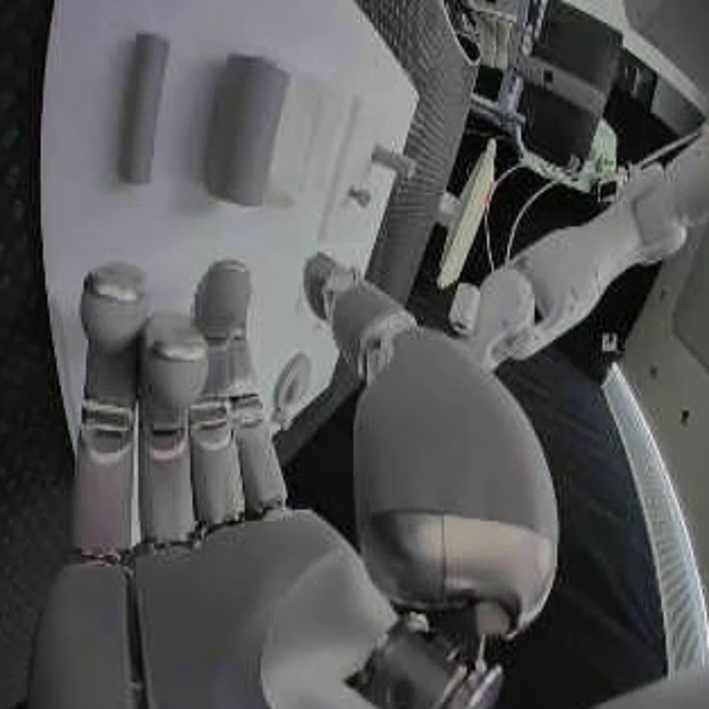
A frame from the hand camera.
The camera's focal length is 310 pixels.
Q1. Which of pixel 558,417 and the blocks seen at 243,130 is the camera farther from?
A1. Pixel 558,417

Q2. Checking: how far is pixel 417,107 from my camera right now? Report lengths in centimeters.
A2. Approximately 35.9 centimeters

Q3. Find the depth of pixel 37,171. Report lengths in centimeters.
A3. Approximately 6.5 centimeters

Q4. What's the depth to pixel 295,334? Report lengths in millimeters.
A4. Approximately 317 millimeters

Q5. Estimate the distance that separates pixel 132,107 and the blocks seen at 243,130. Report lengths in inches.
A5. Approximately 2.0 inches

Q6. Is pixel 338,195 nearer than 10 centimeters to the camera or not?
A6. No

